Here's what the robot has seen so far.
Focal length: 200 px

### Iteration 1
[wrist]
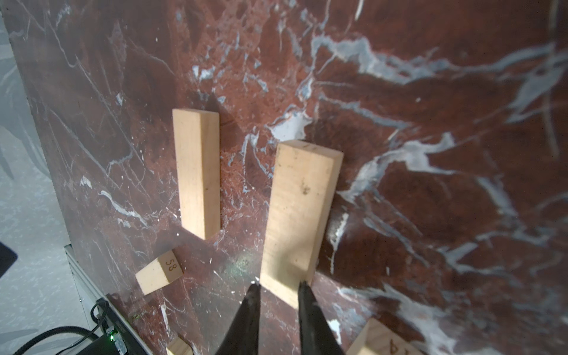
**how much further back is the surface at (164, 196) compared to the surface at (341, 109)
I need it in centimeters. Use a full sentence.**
From the viewpoint, the surface at (164, 196) is farther than the surface at (341, 109) by approximately 9.4 centimeters.

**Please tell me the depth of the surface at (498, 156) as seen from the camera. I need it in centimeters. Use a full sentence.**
The camera is separated from the surface at (498, 156) by 6.1 centimeters.


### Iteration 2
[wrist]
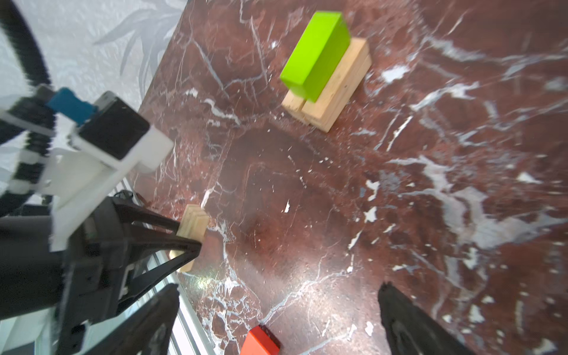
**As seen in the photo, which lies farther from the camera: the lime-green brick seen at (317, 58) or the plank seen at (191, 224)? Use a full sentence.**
Comparing how far the lime-green brick seen at (317, 58) and the plank seen at (191, 224) are from the camera, the farther is the plank.

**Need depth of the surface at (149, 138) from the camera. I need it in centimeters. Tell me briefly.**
The surface at (149, 138) sits 13.8 centimeters from the camera.

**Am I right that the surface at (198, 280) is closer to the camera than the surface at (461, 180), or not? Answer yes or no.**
No

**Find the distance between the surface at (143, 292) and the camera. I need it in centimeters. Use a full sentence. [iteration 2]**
From where the picture was taken, the surface at (143, 292) is about 16.8 centimeters away.


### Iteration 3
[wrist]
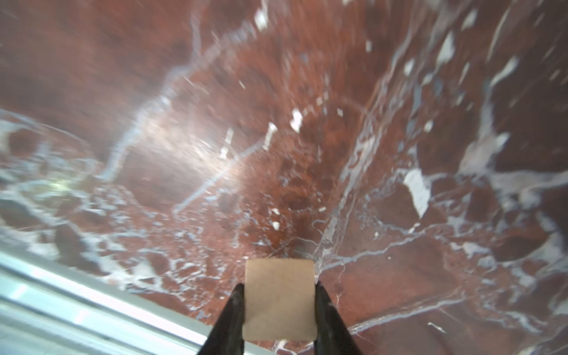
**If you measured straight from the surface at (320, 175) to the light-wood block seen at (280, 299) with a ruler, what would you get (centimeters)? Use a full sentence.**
The straight-line distance between the surface at (320, 175) and the light-wood block seen at (280, 299) is 5.7 centimeters.

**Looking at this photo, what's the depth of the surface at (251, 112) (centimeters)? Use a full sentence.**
From the viewpoint of this photo, the surface at (251, 112) is 9.5 centimeters away.

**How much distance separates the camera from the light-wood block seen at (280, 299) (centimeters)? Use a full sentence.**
In camera coordinates, the light-wood block seen at (280, 299) has a depth of 8.3 centimeters.

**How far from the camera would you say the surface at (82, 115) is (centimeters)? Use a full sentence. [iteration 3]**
From the lens, the surface at (82, 115) is about 9.7 centimeters away.

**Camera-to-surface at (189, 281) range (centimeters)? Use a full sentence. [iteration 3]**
The camera sees the surface at (189, 281) at a depth of 13.2 centimeters.

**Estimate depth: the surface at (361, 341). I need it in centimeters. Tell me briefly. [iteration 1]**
The depth of the surface at (361, 341) is 8.9 centimeters.

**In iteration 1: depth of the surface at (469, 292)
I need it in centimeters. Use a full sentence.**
Measured from the camera, the surface at (469, 292) is 7.2 centimeters away.

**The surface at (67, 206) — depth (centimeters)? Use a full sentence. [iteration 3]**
Along the camera's viewing axis, the surface at (67, 206) is 11.5 centimeters out.

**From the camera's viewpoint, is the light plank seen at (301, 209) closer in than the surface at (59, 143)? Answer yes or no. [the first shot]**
Yes

